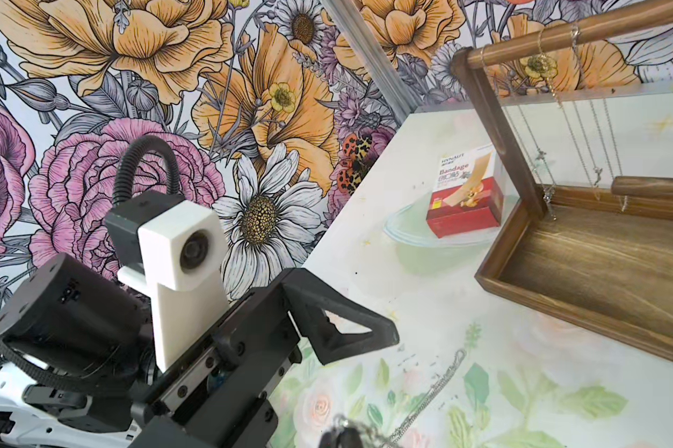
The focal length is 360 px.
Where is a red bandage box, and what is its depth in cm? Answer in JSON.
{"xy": [464, 207], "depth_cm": 54.1}
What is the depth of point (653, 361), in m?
0.339
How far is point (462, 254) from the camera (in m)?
0.550
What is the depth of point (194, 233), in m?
0.173
